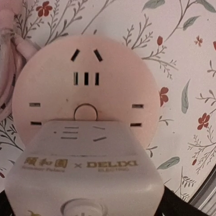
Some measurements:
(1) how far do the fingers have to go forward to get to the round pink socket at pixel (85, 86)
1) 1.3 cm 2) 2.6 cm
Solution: 2
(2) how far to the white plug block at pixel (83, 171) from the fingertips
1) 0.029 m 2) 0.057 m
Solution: 2
